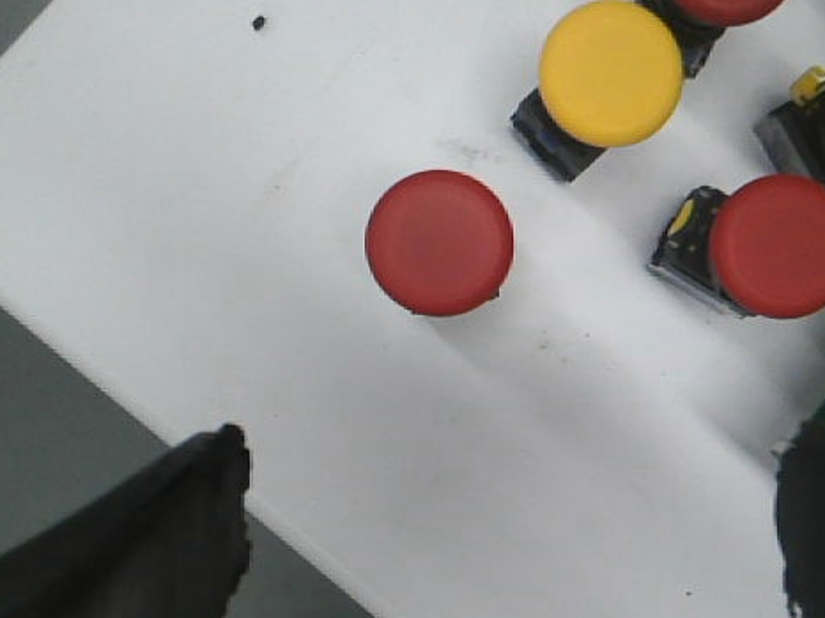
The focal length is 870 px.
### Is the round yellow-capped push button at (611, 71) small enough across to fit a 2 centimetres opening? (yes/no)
no

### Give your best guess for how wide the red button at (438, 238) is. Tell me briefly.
Looks like 3.8 centimetres.

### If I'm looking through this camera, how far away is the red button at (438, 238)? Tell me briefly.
The depth is 22.1 centimetres.

